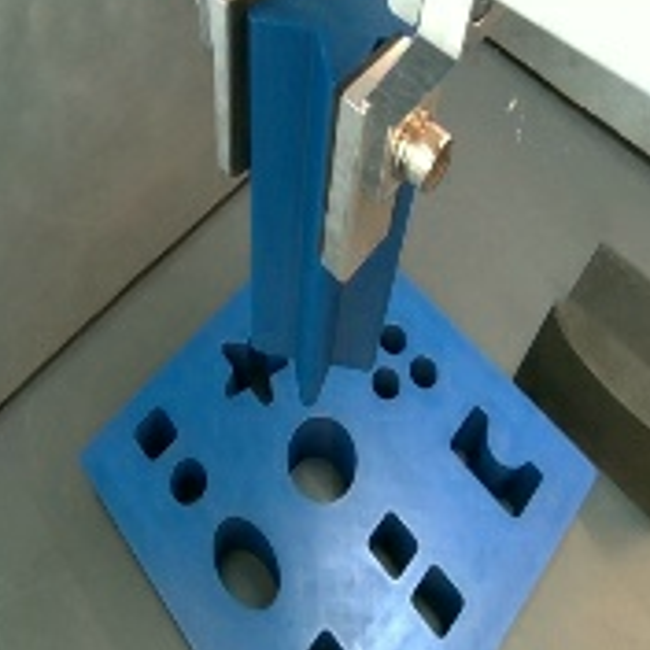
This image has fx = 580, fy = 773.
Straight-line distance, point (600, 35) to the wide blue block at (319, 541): 29.3 centimetres.
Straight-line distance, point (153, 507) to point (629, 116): 48.9 centimetres.
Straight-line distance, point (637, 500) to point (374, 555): 18.5 centimetres.
